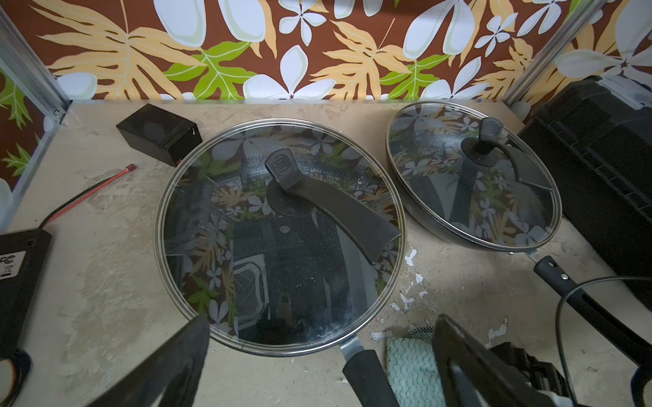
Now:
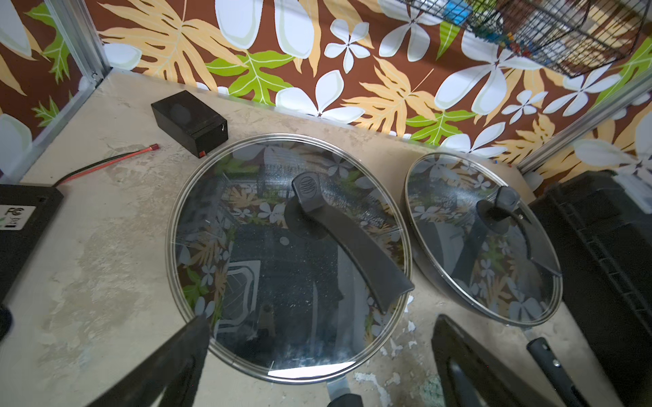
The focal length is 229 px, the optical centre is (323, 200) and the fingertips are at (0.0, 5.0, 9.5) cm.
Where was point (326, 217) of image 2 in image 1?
[307, 189]
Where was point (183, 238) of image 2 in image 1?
[182, 248]
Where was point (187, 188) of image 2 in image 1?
[166, 197]
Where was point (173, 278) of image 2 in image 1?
[170, 286]
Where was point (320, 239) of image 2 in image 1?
[307, 213]
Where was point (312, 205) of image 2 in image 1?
[290, 181]
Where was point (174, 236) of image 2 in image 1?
[163, 245]
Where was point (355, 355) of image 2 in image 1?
[362, 314]
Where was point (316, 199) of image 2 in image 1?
[293, 175]
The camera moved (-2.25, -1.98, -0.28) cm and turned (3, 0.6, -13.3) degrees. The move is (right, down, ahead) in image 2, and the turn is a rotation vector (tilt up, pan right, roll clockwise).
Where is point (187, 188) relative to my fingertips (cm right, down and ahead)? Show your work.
Match in image 1: (166, 197)
Lens distortion: small
Corrected for the turn = (166, 197) rotated by (-3, -0.6, 13.3) degrees = (167, 172)
Shift in x = 167 - 187 = -20 px
Pixels from centre = 167 - 323 = -156 px
Depth = (focal length · move right - pixels from centre · move ahead) / shift = (229 · (-2.25) - (-156) · (-0.28)) / (-20) = (-515.25 - 43.68) / (-20) = -558.93 / (-20) = 27.9 cm
Right of the camera = (x - centre x) · depth / focal length = (187 - 323) · 27.9 / 229 = -16.6 cm
Down from the camera = (y - centre y) · depth / focal length = (188 - 200) · 27.9 / 229 = -1.5 cm
From the fingertips = (right, down, depth) - fingertips = (-16.6, -1.5, 27.9) - (0.0, 5.0, 9.5) = (-16.6, -6.5, 18.4) cm
Would the fingertips close on that exact spot? no
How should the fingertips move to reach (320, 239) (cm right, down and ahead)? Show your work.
Match in image 1: (307, 213)
Lens distortion: small
Corrected for the turn = (307, 213) rotated by (-3, -0.6, 13.3) degrees = (301, 221)
Shift in x = 301 - 320 = -19 px
Pixels from centre = 301 - 323 = -22 px
Depth = (focal length · move right - pixels from centre · move ahead) / shift = (229 · (-2.25) - (-22) · (-0.28)) / (-19) = (-515.25 - 6.16) / (-19) = -521.41 / (-19) = 27.4 cm
Right of the camera ≈ -0.4 cm
Down from the camera ≈ 4.4 cm
From the fingertips = (right, down, depth) - fingertips = (-0.4, 4.4, 27.4) - (0.0, 5.0, 9.5) = (-0.4, -0.6, 17.9) cm
Would the fingertips close on that exact spot? no
